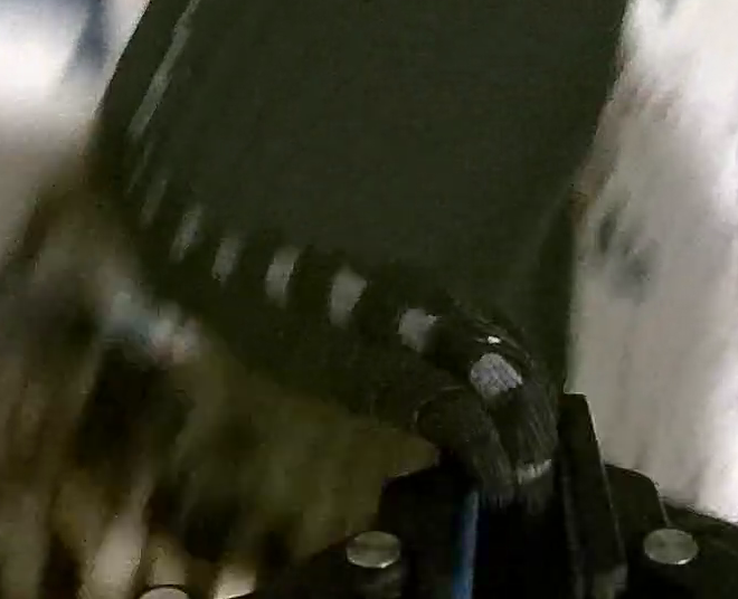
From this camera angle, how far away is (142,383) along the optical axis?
223mm

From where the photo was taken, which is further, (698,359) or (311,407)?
(698,359)

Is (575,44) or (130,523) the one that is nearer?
(130,523)

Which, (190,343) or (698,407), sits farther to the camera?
(698,407)

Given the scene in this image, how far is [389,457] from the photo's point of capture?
28.7 centimetres

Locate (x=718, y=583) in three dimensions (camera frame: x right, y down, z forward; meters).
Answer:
(0.039, 0.035, 0.068)

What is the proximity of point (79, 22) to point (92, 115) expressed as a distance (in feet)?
0.11

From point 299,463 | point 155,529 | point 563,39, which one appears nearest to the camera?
point 155,529

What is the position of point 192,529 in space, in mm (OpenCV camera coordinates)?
(-66, 82, 232)

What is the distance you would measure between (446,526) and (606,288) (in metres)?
0.33

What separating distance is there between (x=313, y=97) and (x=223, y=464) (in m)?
0.14

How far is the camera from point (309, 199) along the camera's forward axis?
0.26 metres

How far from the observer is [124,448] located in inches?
8.58

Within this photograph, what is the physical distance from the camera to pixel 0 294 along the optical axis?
0.19m

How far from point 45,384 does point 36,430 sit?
1.5cm

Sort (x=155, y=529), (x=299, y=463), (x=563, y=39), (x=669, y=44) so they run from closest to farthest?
1. (x=155, y=529)
2. (x=299, y=463)
3. (x=563, y=39)
4. (x=669, y=44)

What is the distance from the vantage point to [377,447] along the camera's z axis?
0.28 metres

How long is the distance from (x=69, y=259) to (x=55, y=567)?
0.328 feet

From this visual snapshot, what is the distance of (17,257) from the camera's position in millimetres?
195

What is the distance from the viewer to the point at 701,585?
69 millimetres

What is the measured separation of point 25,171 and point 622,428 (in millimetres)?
356

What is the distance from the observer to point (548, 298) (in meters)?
0.35

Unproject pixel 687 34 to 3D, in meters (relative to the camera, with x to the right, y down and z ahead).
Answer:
(0.256, -0.218, 0.487)
